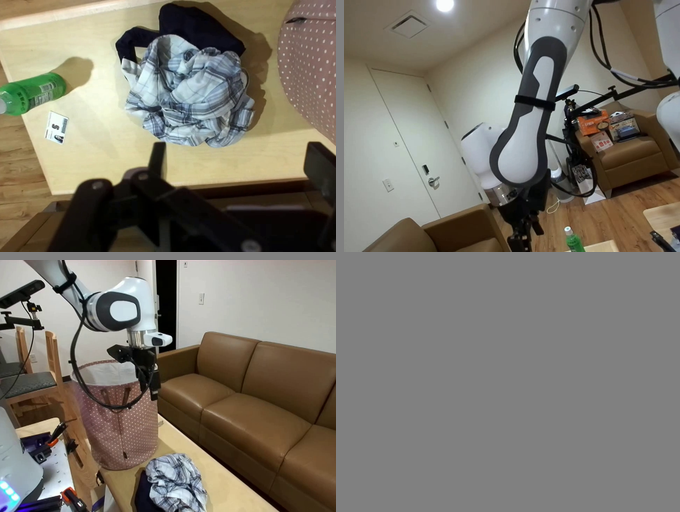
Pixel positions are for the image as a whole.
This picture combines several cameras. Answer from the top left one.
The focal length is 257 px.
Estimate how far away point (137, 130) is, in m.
0.676
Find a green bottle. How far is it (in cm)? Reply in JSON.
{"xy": [35, 92], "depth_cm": 54.3}
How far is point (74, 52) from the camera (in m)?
0.622
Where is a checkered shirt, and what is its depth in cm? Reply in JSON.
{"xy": [191, 94], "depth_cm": 49.8}
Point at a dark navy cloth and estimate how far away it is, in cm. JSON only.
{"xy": [194, 28], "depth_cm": 50.9}
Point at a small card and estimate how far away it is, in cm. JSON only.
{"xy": [57, 127], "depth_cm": 69.8}
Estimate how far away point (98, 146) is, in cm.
70.4
